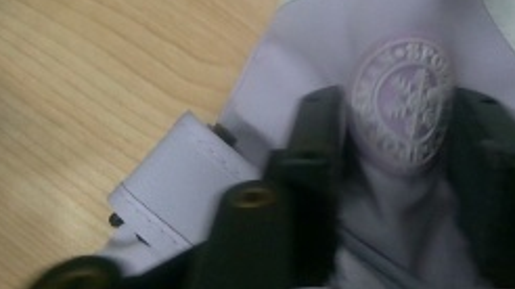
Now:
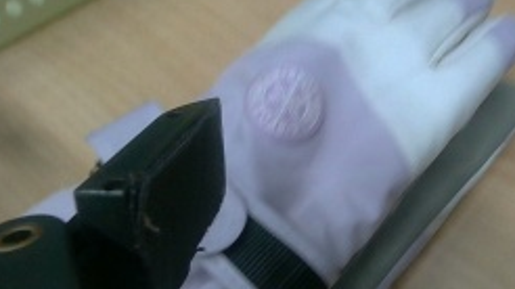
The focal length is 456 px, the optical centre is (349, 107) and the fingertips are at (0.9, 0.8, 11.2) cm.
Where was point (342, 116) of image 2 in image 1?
[482, 87]
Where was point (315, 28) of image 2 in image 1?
out of view
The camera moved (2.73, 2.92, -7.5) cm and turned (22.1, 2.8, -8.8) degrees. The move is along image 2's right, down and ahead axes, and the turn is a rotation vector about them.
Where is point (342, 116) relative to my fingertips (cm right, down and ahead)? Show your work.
Match in image 1: (482, 87)
Lens distortion: small
Corrected for the turn = (482, 87) rotated by (-22.1, -2.8, 8.8) degrees = (454, 288)
Parallax in y = 288 - 116 = 172 px
Pixels from centre = 288 - 107 = 181 px
Depth = (focal length * move down - pixels from centre * move ahead) / parallax = (456 * 2.92 - 181 * (-7.5)) / 172 = (1331.52 - (-1357.5)) / 172 = 2689.02 / 172 = 15.6 cm
Right of the camera = (x - centre x) * depth / focal length = (342 - 349) * 15.6 / 456 = -0.2 cm
Down from the camera = (y - centre y) * depth / focal length = (116 - 107) * 15.6 / 456 = 0.3 cm
Offset = (right, down, depth) - fingertips = (-0.2, 0.3, 15.6) - (0.9, 0.8, 11.2) = (-1.1, -0.5, 4.4) cm
Between the fingers? no
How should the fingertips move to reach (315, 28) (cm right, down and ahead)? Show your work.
Match in image 1: out of view, so can't triangulate
Estimated depth: about 18.0 cm
Right of the camera = (x - centre x) * depth / focal length = (315 - 349) * 18.0 / 456 = -1.3 cm
Down from the camera = (y - centre y) * depth / focal length = (28 - 107) * 18.0 / 456 = -3.1 cm
Offset = (right, down, depth) - fingertips = (-1.3, -3.1, 18.0) - (0.9, 0.8, 11.2) = (-2.2, -3.9, 6.8) cm
Between the fingers? no
